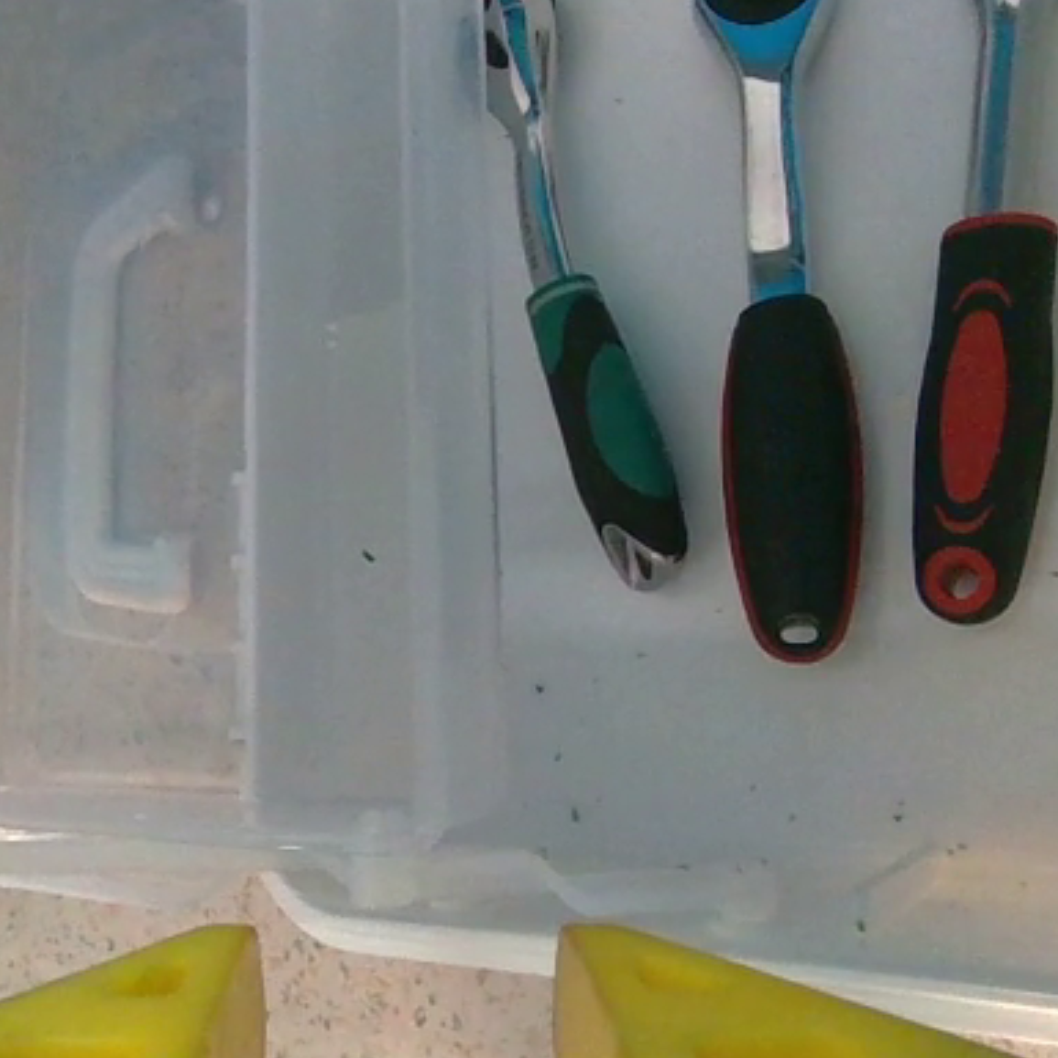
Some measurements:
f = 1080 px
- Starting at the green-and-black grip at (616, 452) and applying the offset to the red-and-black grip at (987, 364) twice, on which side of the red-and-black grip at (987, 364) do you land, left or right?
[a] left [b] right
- b
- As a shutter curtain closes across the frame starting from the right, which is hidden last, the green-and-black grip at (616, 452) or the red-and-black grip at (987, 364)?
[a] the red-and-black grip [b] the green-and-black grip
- b
